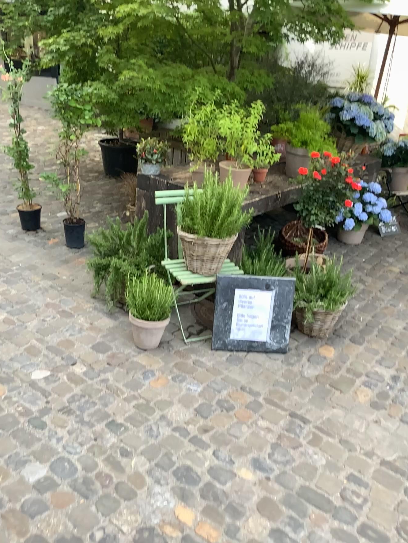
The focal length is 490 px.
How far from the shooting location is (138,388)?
2.40m

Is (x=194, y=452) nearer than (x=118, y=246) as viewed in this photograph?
Yes

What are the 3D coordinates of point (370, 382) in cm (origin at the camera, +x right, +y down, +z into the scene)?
(91, 60, 266)

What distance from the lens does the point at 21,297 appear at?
123 inches

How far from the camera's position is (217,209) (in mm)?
2689

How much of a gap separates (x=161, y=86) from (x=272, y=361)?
2.16m

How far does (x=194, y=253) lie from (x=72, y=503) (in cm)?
148

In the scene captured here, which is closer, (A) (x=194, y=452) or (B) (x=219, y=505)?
(B) (x=219, y=505)

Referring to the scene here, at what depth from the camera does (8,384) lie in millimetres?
2327

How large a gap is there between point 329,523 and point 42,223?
366 centimetres

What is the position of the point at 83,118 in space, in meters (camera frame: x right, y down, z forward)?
(-0.93, -1.18, 3.75)

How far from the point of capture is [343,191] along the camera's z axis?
3.04 meters

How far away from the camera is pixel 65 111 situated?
3.79m

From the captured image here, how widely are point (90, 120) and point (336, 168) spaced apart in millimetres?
1979

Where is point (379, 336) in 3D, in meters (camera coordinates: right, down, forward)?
(1.12, 0.41, 3.10)

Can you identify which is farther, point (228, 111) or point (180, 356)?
point (228, 111)

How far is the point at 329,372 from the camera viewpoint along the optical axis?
2709 millimetres

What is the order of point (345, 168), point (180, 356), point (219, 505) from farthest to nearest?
point (345, 168) > point (180, 356) > point (219, 505)

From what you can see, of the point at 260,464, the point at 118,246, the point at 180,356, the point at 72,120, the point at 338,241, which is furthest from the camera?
the point at 338,241

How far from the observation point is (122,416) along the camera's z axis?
2.20 meters

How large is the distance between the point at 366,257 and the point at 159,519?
3.20 meters

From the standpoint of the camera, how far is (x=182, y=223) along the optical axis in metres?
2.75

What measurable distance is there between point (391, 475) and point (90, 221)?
11.2 feet
